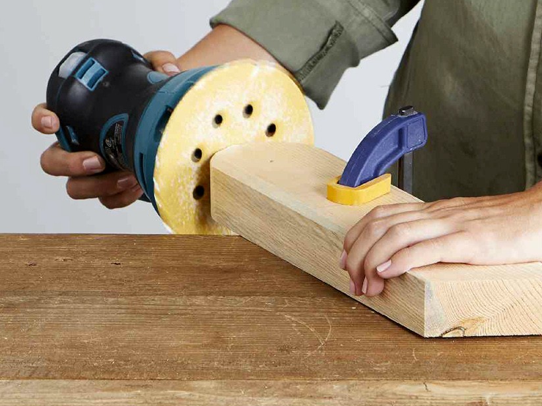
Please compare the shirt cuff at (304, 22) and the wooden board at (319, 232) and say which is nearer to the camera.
wooden board
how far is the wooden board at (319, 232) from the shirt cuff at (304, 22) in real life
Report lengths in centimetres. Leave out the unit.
36.7
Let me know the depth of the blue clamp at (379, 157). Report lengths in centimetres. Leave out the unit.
121.5
